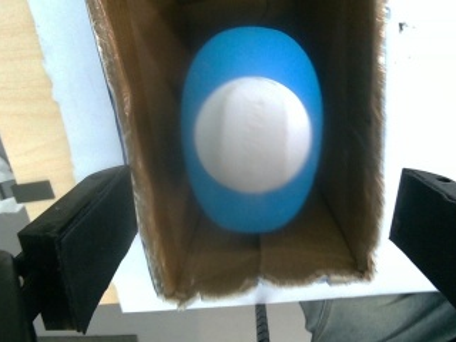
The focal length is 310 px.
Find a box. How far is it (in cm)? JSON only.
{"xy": [210, 261], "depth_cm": 15.8}
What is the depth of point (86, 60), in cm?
27.5
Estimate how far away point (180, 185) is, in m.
0.17
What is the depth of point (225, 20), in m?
0.25
